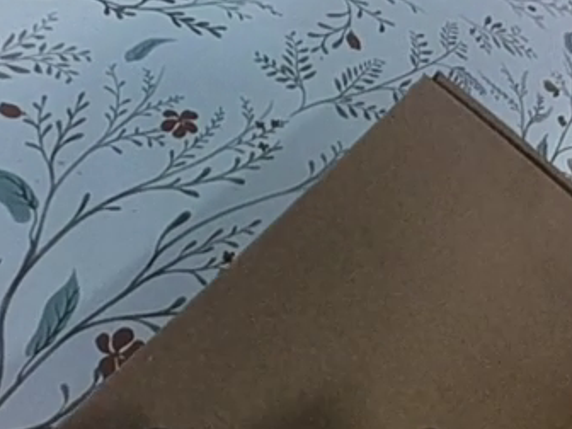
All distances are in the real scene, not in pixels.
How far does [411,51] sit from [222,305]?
7.80 inches

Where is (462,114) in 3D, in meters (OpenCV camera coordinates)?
(0.057, -0.031, 0.178)

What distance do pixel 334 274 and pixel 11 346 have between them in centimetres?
9.3

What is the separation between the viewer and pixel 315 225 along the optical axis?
0.457ft

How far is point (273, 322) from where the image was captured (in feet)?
0.402

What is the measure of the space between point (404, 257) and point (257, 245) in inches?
1.45

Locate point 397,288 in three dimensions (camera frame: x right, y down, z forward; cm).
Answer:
(2.6, 1.8, 13.6)

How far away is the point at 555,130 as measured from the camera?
28.4 cm

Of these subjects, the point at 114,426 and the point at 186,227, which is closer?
the point at 114,426

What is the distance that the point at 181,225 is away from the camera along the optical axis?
187 millimetres

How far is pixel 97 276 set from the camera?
169 mm

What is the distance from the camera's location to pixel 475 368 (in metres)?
0.130

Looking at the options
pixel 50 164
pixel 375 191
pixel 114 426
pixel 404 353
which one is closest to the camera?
pixel 114 426

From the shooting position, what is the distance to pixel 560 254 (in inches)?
6.21

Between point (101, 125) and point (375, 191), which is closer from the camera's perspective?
point (375, 191)

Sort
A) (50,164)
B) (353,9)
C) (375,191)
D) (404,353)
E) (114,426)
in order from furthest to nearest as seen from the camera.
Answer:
(353,9)
(50,164)
(375,191)
(404,353)
(114,426)

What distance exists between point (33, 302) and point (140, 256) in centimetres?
3.7

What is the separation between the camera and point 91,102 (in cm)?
19.9

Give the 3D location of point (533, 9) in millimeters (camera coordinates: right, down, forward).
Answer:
(167, -135, 349)

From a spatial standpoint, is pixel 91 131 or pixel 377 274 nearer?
pixel 377 274

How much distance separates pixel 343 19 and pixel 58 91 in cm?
14.3

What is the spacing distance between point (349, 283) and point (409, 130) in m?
0.057

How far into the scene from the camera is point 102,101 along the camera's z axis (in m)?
0.201
